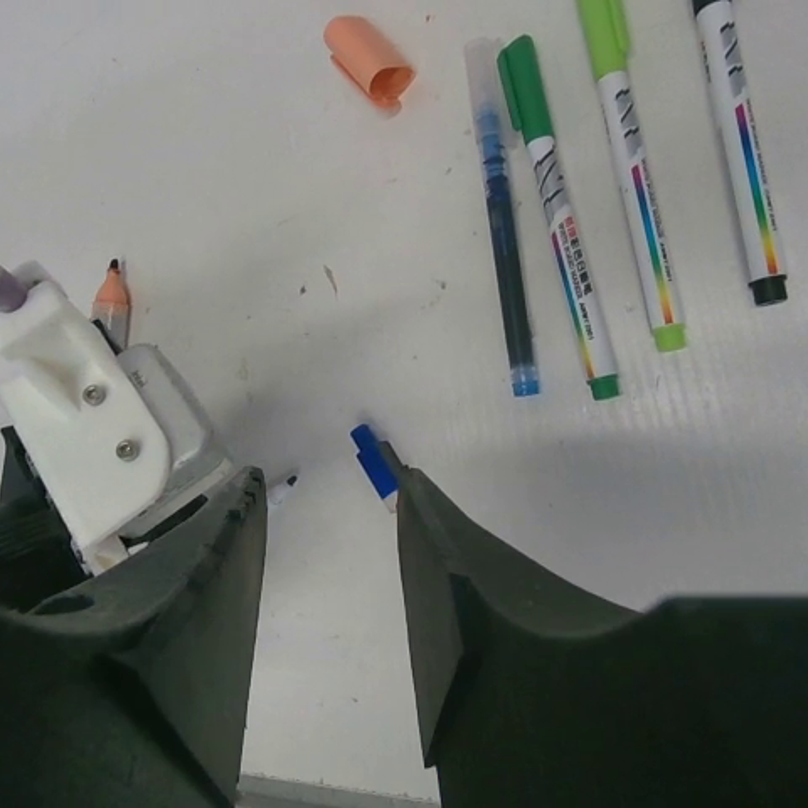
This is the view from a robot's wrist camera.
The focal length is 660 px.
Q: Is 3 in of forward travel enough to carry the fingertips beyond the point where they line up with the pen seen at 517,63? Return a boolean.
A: False
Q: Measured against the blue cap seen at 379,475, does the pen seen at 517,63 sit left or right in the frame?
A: Right
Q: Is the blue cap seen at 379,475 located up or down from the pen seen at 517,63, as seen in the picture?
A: Down
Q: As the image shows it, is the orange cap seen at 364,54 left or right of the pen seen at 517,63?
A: Left
